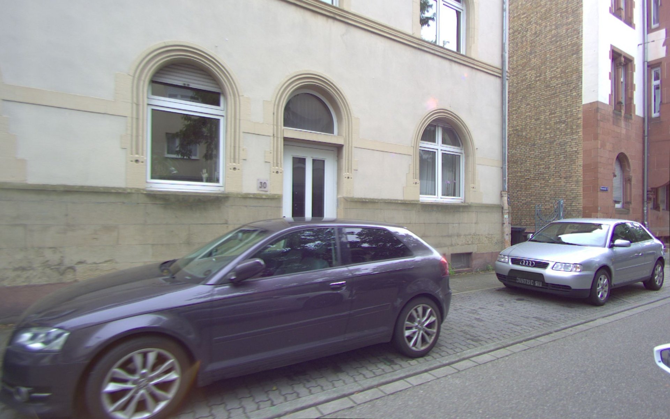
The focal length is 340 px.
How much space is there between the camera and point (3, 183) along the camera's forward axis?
4272 millimetres

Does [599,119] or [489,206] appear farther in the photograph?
[599,119]

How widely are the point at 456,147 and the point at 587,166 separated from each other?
7.20 metres

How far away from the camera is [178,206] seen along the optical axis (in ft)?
17.4

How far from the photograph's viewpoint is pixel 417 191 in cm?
837

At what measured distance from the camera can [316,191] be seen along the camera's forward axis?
23.7 ft

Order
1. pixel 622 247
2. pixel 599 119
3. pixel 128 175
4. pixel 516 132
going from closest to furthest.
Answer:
pixel 128 175, pixel 622 247, pixel 599 119, pixel 516 132

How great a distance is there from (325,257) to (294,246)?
697mm

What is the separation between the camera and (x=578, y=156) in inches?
516

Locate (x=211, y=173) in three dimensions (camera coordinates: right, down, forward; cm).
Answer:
(-250, -74, 679)

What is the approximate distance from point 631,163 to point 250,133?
1620 centimetres

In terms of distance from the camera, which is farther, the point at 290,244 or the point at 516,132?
the point at 516,132

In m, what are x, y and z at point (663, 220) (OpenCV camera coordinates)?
(15.54, 0.39, 16.36)

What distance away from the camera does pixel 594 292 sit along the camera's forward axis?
19.3 ft

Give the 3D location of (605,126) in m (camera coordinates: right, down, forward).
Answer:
(10.26, -3.15, 13.17)

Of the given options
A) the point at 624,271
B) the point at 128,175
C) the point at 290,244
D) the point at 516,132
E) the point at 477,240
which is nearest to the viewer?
the point at 290,244

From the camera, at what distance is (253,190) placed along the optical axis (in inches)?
236

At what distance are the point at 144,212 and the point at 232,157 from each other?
1.58 m

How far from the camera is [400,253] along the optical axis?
142 inches

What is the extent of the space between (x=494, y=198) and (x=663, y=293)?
4006 mm

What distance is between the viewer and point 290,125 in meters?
6.37

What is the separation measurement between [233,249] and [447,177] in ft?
25.4

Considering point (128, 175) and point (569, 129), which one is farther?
point (569, 129)
